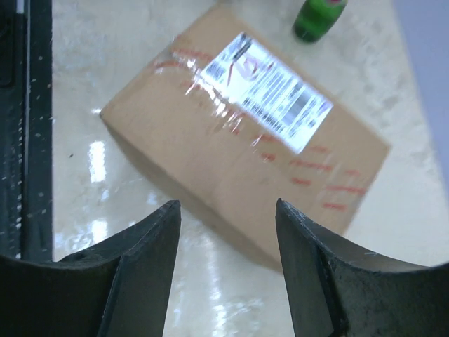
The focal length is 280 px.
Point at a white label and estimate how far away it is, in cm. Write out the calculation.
Position in the image: (250, 77)
Opposite edges: (220, 53), (315, 130)
Apparent size = √((315 - 220)² + (130 - 53)²) = 122 px
Actual size ≈ 12.9 cm
Distance from the camera = focal length × actual size / apparent size = 280 × 12.9 / 122 = 29.6 cm
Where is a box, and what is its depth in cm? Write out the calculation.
Position in the image: (220, 121)
Opposite edges: (151, 62), (347, 226)
Apparent size = √((347 - 151)² + (226 - 62)²) = 256 px
Actual size ≈ 25.3 cm
Distance from the camera = focal length × actual size / apparent size = 280 × 25.3 / 256 = 27.7 cm
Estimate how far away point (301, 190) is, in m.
0.270
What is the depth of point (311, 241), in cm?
9.0
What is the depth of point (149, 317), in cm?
9.1
